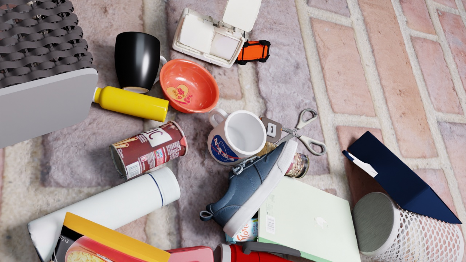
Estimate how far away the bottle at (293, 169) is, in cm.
73.3
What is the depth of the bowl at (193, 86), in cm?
68.5
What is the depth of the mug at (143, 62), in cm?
65.6
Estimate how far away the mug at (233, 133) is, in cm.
67.9
